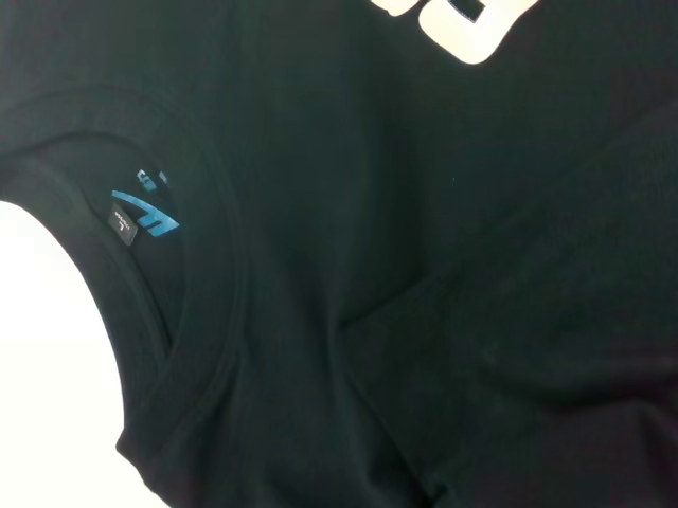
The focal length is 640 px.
Operator: I'd like the distance from the camera to the label near (143, 212). In centimeters, please.
Robot: 30.8
Operator: Tell me how far into the scene the spot at pixel (644, 51) sits, measured from the camera. In centimeters, please.
Robot: 22.1
Operator: So how far away from us is the lettering near (466, 25) in this picture (centimeters)?
Robot: 24.6
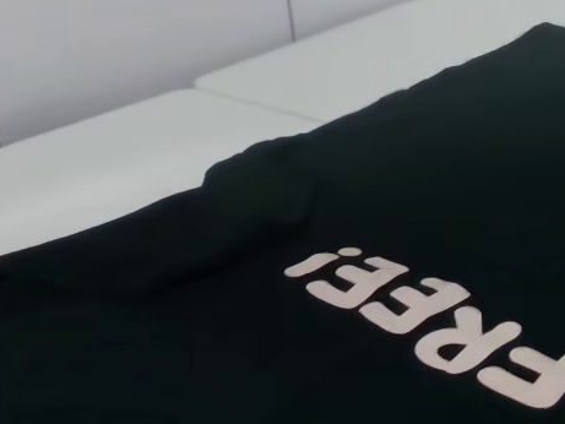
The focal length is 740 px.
Operator: I'd like the distance from the camera to the shirt near (409, 183). In centimeters, please.
Robot: 52.9
Operator: Tell me how far into the scene the spot at pixel (204, 327) sits, measured from the camera. In centimeters, please.
Robot: 40.4
Operator: So how far away from us is the spot at pixel (351, 55) in this picture (centimeters)?
Robot: 86.6
